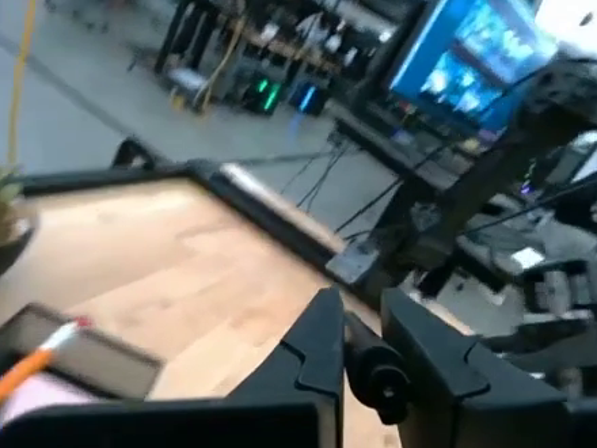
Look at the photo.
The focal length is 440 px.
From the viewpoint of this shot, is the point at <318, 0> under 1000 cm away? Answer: yes
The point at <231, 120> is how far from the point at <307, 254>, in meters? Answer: 4.021
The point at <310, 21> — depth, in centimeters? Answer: 503.0
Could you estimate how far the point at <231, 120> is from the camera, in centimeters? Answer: 449.7
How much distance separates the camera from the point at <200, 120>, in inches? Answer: 157.7
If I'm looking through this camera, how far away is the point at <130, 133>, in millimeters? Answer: 3040
